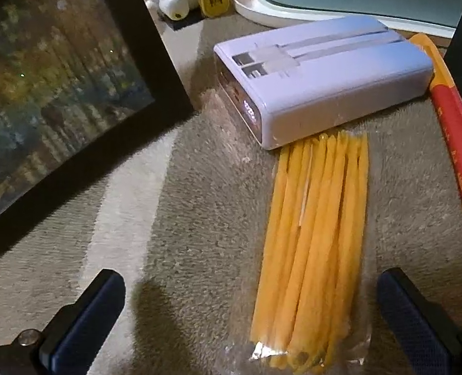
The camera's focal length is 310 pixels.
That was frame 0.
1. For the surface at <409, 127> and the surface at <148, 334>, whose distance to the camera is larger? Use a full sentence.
Out of the surface at <409, 127> and the surface at <148, 334>, the one further from the camera is the surface at <409, 127>.
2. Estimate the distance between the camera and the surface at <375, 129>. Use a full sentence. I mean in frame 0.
The distance between the camera and the surface at <375, 129> comes out to 15.9 cm.
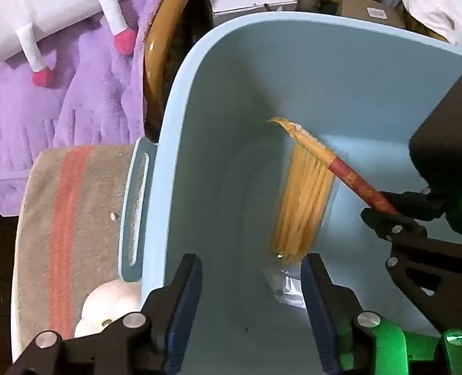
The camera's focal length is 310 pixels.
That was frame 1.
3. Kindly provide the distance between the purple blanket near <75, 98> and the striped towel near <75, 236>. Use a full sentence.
The vector from the purple blanket near <75, 98> to the striped towel near <75, 236> has a length of 26.6 cm.
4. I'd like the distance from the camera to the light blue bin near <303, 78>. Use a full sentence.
In this image, the depth of the light blue bin near <303, 78> is roughly 21.8 cm.
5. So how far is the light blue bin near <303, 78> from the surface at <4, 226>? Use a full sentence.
distance from the light blue bin near <303, 78> to the surface at <4, 226> is roughly 84.5 cm
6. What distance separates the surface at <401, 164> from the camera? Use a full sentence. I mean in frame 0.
The picture puts the surface at <401, 164> at a depth of 14.7 cm.
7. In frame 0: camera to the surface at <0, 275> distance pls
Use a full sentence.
Along the camera's viewing axis, the surface at <0, 275> is 13.9 cm out.
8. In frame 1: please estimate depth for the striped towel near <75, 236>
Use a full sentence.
The estimated depth of the striped towel near <75, 236> from the camera is 28.6 cm.
